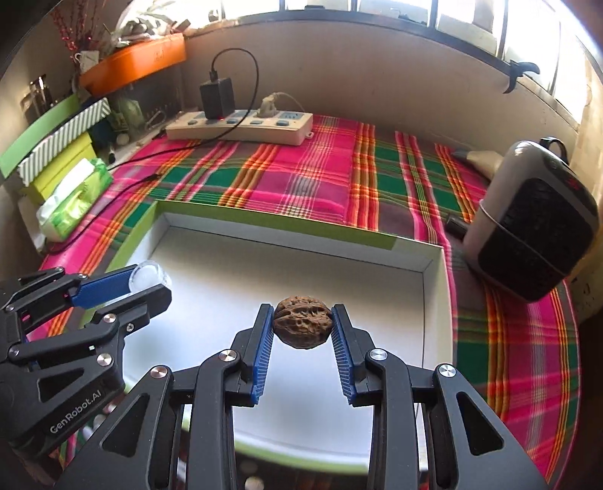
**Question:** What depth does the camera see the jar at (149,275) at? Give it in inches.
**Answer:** Roughly 4.9 in.

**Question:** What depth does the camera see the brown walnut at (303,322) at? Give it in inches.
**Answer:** Roughly 4.0 in.

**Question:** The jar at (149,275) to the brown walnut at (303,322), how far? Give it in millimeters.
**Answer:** Roughly 102 mm.

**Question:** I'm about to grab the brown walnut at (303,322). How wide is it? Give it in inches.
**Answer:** Roughly 1.1 in.

